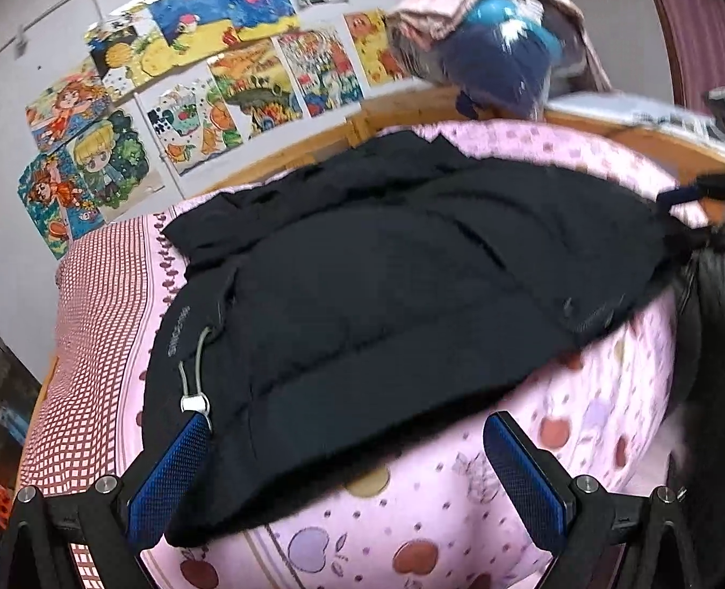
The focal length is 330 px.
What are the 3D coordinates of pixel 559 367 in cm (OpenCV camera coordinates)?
(10.8, 3.7, 15.5)

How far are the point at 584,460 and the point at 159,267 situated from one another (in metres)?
0.548

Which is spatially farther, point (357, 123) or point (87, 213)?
point (357, 123)

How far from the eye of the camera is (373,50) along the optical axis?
1149 millimetres

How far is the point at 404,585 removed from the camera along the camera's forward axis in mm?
102

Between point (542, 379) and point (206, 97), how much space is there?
1231mm

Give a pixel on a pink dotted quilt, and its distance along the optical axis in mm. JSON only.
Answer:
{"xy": [406, 547], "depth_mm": 110}

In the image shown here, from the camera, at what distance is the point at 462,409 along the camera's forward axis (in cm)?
14.7

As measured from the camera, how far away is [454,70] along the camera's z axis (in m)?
0.636

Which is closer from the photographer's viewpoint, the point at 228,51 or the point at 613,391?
the point at 613,391

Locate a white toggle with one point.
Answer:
(193,404)

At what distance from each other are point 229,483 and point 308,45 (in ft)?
4.552

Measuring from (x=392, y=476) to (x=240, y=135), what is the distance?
1.206 meters

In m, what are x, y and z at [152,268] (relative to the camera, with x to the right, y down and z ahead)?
(-0.321, -0.045, 0.439)

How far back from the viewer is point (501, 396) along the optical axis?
0.149 meters

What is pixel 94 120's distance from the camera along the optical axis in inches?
28.34

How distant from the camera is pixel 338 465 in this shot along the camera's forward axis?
134 mm

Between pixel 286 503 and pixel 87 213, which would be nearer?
pixel 286 503

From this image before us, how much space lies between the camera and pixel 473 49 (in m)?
0.551

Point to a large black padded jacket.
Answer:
(406, 279)
